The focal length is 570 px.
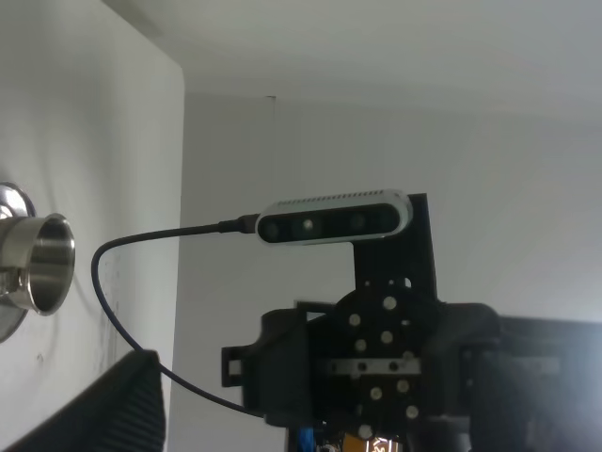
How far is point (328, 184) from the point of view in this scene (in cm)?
138.2

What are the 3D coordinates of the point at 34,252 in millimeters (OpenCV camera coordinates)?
(-154, 13, 326)

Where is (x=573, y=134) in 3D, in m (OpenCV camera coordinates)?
(0.625, -0.224, 1.350)

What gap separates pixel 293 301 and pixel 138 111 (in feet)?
2.926

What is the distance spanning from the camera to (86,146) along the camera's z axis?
1.502 ft

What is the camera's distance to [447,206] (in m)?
1.379

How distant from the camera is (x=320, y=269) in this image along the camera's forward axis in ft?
4.626

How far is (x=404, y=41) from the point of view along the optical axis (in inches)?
32.82

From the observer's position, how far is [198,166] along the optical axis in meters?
1.362

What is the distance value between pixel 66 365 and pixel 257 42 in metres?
0.578

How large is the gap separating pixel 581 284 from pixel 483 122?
1.514 feet

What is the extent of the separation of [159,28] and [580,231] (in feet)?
3.545

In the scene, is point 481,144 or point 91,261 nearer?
point 91,261

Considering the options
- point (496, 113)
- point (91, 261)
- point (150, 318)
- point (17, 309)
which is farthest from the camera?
point (496, 113)

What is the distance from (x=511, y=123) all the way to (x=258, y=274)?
0.699m

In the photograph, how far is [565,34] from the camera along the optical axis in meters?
0.767

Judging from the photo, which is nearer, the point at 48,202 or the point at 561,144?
the point at 48,202

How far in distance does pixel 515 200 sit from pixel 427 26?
72.5 cm

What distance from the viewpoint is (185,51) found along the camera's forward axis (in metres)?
0.925

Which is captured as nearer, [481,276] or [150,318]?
[150,318]

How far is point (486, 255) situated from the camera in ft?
4.548

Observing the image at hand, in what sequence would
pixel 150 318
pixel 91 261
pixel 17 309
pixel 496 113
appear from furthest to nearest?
1. pixel 496 113
2. pixel 150 318
3. pixel 91 261
4. pixel 17 309

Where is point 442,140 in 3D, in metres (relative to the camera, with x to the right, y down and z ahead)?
(0.324, -0.212, 1.363)
